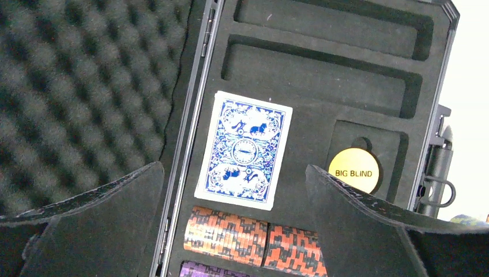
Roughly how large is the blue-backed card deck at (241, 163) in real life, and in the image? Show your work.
Real size ≈ 9.1 cm
Edges: (233, 204), (254, 99)
Size in the image = √((254 - 233)² + (204 - 99)²) = 107 px
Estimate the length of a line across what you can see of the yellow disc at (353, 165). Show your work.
Real size ≈ 4.6 cm
Edges: (335, 156), (378, 178)
Size in the image = √((378 - 335)² + (178 - 156)²) = 48 px
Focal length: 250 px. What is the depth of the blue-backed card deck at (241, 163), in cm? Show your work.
Depth = focal length · real size / size in the image = 250 · 9.1 / 107 = 21.3 cm
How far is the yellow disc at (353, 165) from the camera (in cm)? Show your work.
Depth = focal length · real size / size in the image = 250 · 4.6 / 48 = 24.0 cm
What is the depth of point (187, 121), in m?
0.218
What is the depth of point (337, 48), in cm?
21.4
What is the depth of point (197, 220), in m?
0.212
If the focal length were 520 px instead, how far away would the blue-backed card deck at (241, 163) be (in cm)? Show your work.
Depth = focal length · real size / size in the image = 520 · 9.1 / 107 = 44.2 cm
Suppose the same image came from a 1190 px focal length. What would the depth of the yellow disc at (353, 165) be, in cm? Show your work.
Depth = focal length · real size / size in the image = 1190 · 4.6 / 48 = 114.0 cm
